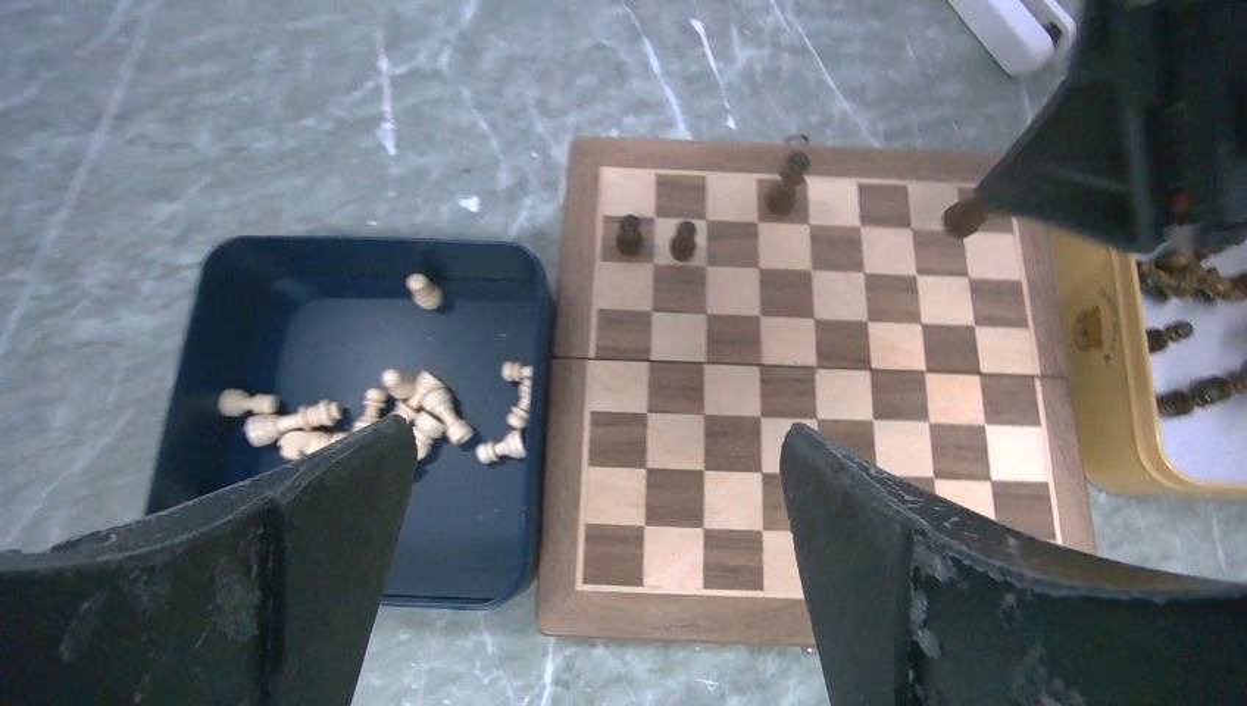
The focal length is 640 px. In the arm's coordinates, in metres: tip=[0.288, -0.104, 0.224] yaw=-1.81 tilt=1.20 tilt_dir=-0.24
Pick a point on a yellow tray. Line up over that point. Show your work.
Yellow tray: pixel (1128, 464)
Going straight down, the gripper lands at: (604, 502)
Offset right in the image ≈ 0.274 m
Offset up in the image ≈ 0.021 m
Image right, in the arm's axes = (cos(yaw), sin(yaw)) = (cos(-1.81), sin(-1.81)) = (-0.237, -0.972)
Image up, in the arm's axes = (-sin(yaw), cos(yaw)) = (0.972, -0.237)
Move = offset right × image right + offset up × image up = 0.274 × (-0.237, -0.972) + 0.021 × (0.972, -0.237) = (-0.045, -0.271) m
New position = tip + move = (0.288, -0.104) + (-0.045, -0.271) = (0.243, -0.375) m
Length of the move = √((-0.045)² + (-0.271)²) = 0.275 m
Already lined up (within 0.02 m)? 0.275 ≥ 0.02, so no
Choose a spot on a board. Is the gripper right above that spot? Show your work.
Board: pixel (863, 327)
Going straight down, the gripper lands at: (604, 502)
Offset right in the image ≈ 0.145 m
Offset up in the image ≈ 0.098 m
Image right, in the arm's axes = (cos(yaw), sin(yaw)) = (cos(-1.81), sin(-1.81)) = (-0.237, -0.972)
Image up, in the arm's axes = (-sin(yaw), cos(yaw)) = (0.972, -0.237)
Move = offset right × image right + offset up × image up = 0.145 × (-0.237, -0.972) + 0.098 × (0.972, -0.237) = (0.061, -0.164) m
New position = tip + move = (0.288, -0.104) + (0.061, -0.164) = (0.349, -0.268) m
Length of the move = √(0.061² + (-0.164)²) = 0.175 m
Lined up (within 0.02 m)? 0.175 ≥ 0.02, so no
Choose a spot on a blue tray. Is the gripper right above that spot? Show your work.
Blue tray: pixel (309, 319)
Going straight down, the gripper lands at: (604, 502)
Offset right in the image ≈ -0.182 m
Offset up in the image ≈ 0.107 m
Image right, in the arm's axes = (cos(yaw), sin(yaw)) = (cos(-1.81), sin(-1.81)) = (-0.237, -0.972)
Image up, in the arm's axes = (-sin(yaw), cos(yaw)) = (0.972, -0.237)
Move = offset right × image right + offset up × image up = -0.182 × (-0.237, -0.972) + 0.107 × (0.972, -0.237) = (0.147, 0.152) m
New position = tip + move = (0.288, -0.104) + (0.147, 0.152) = (0.435, 0.048) m
Length of the move = √(0.147² + 0.152²) = 0.211 m
Lined up (within 0.02 m)? 0.211 ≥ 0.02, so no
